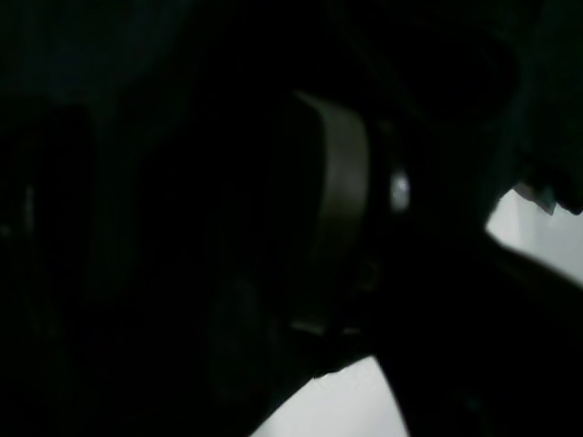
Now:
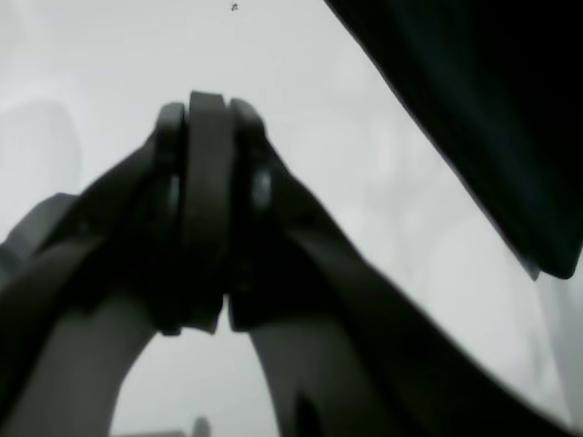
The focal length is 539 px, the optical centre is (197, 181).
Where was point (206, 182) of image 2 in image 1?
moved
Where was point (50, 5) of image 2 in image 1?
out of view
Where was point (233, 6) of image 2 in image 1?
out of view
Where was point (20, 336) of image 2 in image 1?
on the gripper
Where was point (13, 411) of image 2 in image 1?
on the gripper
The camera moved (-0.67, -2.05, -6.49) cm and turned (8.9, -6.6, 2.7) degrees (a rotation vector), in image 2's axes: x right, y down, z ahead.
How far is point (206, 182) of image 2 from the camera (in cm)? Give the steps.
Same point in image 1: it moved, so can't triangulate
Depth by eye ≈ 10.2 cm
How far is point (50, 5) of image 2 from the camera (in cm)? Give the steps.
Same point in image 1: out of view, so can't triangulate
Depth by eye ≈ 21.2 cm
